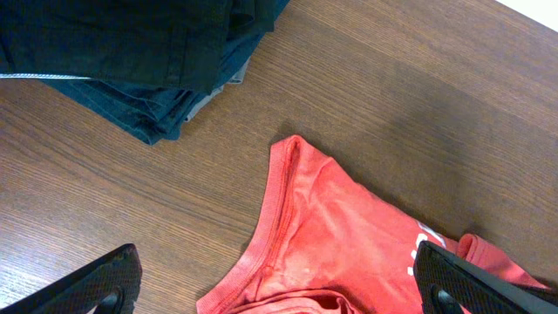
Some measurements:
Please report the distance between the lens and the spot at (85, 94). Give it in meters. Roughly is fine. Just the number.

0.28

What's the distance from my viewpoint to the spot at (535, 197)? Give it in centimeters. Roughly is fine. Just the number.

36

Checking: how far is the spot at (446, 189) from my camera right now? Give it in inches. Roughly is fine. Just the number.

13

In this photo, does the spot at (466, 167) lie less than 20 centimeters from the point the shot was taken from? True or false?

false

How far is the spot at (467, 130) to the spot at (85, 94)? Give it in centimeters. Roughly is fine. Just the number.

44

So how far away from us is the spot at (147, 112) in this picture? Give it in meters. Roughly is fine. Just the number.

0.27

